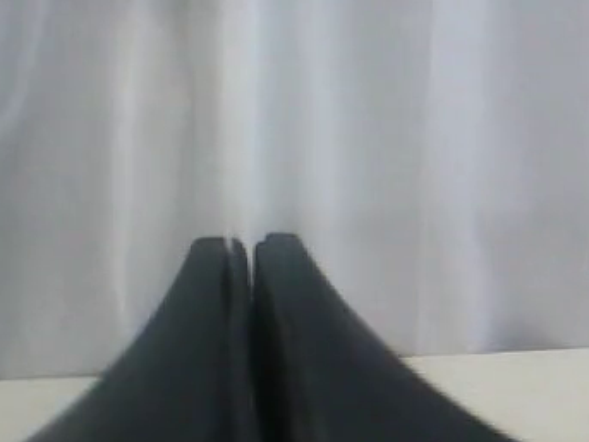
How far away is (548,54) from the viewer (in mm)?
688

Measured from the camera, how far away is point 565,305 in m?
0.743

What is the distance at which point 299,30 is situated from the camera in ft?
2.157

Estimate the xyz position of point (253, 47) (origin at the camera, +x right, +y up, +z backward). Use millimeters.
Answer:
(-32, 135, -647)

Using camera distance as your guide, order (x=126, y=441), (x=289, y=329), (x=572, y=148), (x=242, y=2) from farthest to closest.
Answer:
(x=572, y=148)
(x=242, y=2)
(x=289, y=329)
(x=126, y=441)

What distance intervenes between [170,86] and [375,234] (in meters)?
0.205

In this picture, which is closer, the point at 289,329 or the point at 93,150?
the point at 289,329

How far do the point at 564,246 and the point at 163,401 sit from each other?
69.4cm

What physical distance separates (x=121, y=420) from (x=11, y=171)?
62.7 cm

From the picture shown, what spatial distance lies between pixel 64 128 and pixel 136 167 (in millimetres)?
65

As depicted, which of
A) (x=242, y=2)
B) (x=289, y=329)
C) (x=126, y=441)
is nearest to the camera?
(x=126, y=441)

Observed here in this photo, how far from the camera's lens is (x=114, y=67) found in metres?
0.647

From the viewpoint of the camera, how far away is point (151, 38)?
2.110ft

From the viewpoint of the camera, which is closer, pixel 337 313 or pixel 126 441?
pixel 126 441

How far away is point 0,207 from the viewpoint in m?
0.668

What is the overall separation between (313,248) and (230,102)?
140 mm

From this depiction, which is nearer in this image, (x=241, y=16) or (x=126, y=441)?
(x=126, y=441)

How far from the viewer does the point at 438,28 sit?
0.668 m

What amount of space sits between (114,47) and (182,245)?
0.549 ft

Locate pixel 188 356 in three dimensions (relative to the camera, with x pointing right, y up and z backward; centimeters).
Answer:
(-1.0, -1.3, -8.5)

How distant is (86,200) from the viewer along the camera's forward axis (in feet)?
2.195

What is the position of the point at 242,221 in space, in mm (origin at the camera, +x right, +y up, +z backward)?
(-41, 0, -683)

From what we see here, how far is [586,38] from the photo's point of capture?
688 millimetres
